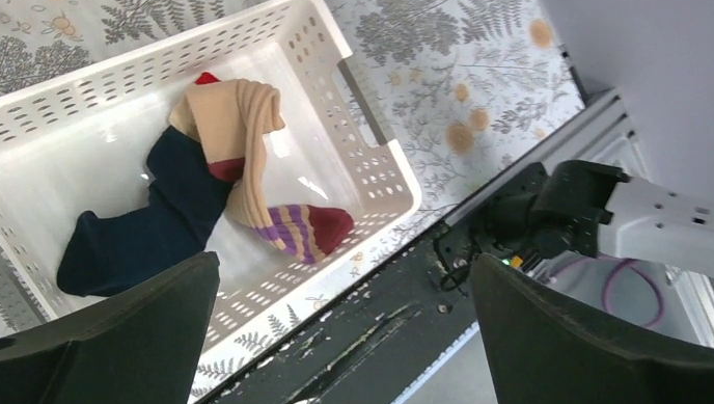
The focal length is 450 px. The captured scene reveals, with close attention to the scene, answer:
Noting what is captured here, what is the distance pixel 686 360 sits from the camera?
63 mm

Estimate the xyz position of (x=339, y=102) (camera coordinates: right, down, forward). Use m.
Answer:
(-0.016, -0.091, 0.408)

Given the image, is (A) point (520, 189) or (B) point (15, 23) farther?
(A) point (520, 189)

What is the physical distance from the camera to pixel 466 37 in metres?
0.551

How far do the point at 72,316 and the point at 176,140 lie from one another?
0.306 meters

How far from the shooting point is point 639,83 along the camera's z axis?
0.647 metres

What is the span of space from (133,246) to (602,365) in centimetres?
31.9

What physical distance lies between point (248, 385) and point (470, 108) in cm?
39.3

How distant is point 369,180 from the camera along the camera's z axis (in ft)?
1.421

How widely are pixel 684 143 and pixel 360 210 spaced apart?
51.6 centimetres

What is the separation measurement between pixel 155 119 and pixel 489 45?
0.410m

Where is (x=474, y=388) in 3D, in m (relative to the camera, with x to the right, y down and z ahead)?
(0.134, 0.213, 0.507)

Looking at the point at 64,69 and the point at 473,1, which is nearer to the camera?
the point at 64,69

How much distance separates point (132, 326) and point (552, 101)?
0.631 meters

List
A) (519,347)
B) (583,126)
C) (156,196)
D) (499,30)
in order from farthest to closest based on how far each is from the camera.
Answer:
(583,126) → (499,30) → (156,196) → (519,347)

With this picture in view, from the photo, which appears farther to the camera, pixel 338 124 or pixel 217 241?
pixel 338 124

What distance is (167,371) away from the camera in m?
0.107

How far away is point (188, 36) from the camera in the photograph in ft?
1.042

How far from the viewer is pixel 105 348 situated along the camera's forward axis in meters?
0.080

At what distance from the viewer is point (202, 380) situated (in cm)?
38.0

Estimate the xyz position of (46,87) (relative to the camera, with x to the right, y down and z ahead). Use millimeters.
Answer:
(-195, -72, 275)

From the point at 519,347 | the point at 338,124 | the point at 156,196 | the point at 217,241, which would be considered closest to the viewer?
the point at 519,347

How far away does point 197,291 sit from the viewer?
0.128 metres
